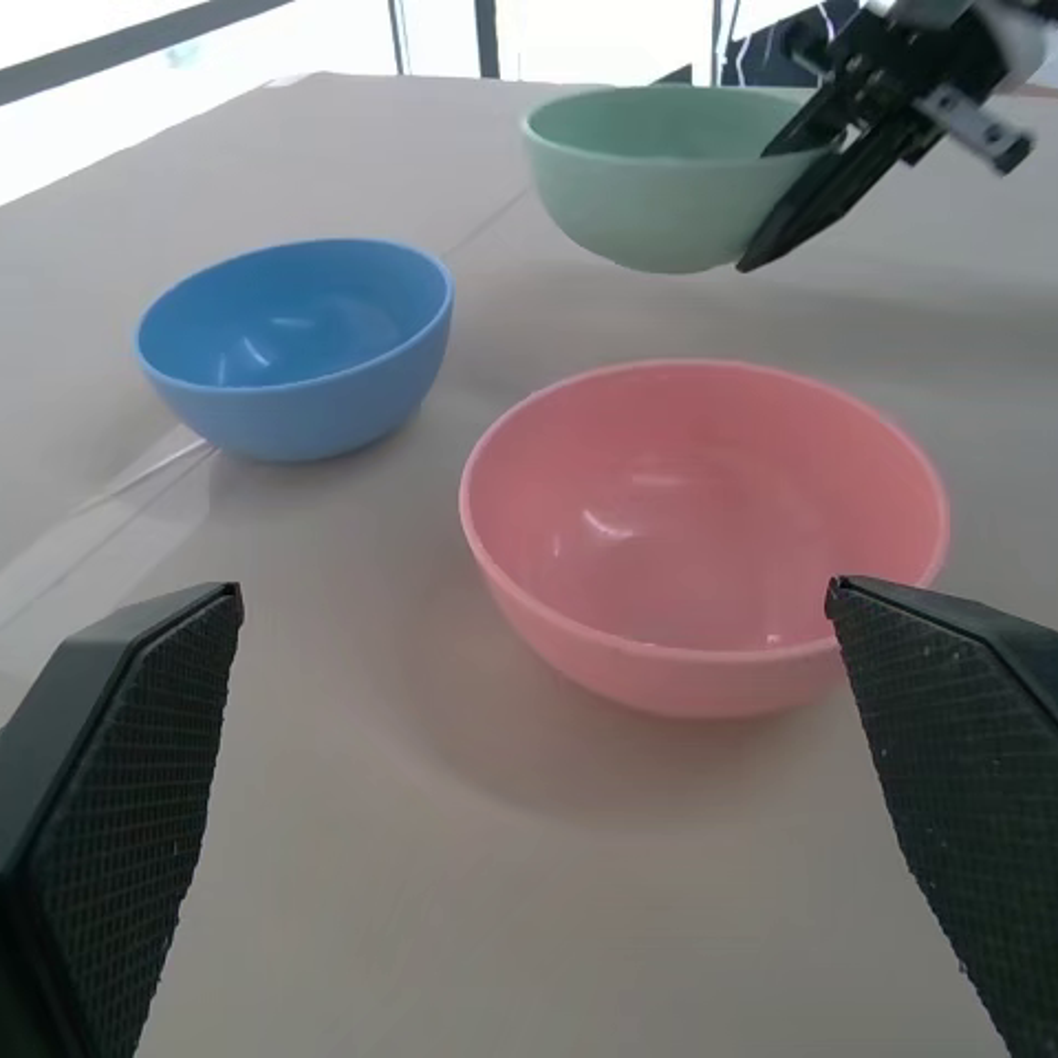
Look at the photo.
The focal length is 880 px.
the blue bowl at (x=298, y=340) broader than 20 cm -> nope
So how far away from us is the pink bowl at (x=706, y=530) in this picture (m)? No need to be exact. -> 0.29 m
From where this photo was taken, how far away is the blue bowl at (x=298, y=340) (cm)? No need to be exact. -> 41 cm
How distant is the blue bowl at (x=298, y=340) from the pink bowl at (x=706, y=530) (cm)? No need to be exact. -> 22 cm
